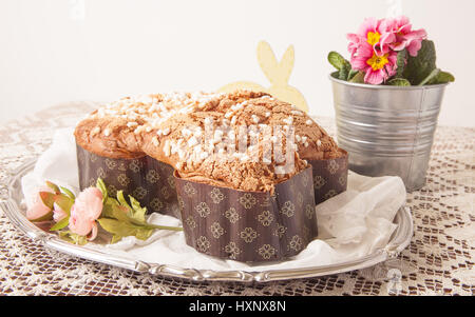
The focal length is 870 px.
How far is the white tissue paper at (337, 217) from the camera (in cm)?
76.9
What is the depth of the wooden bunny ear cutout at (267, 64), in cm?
98.6
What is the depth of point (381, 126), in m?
0.905
